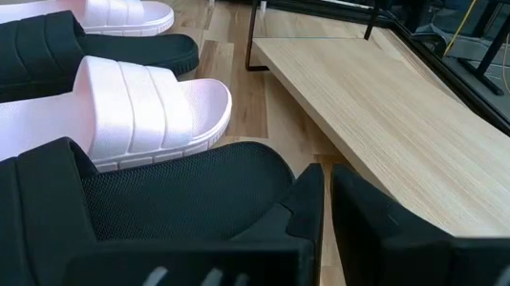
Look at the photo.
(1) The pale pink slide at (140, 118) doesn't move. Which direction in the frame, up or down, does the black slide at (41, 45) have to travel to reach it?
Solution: Down.
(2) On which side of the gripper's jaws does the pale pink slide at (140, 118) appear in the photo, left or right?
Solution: Left.
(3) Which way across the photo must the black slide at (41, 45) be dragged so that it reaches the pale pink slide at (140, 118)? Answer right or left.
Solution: Right.
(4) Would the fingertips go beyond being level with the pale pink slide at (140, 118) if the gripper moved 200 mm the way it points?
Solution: Yes.
